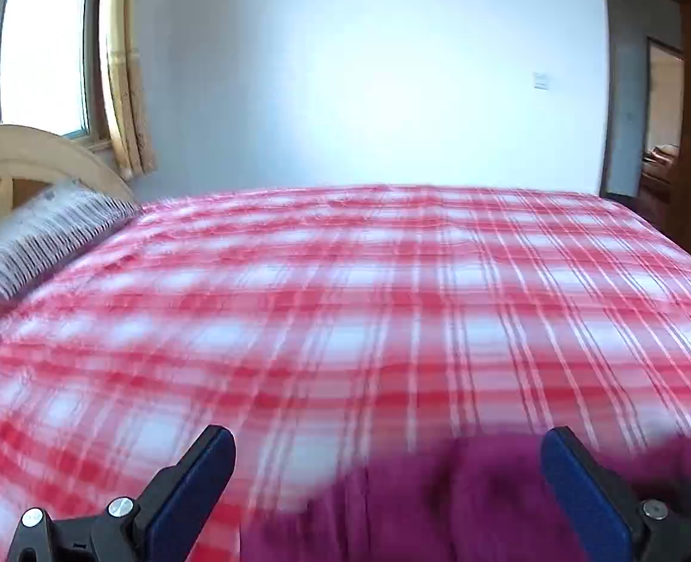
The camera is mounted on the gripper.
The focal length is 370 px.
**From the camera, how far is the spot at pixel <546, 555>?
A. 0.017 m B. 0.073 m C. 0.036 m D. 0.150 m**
D.

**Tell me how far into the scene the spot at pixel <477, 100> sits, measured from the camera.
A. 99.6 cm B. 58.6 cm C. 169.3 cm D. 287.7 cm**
C.

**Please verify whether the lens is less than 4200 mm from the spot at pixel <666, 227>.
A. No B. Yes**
B.

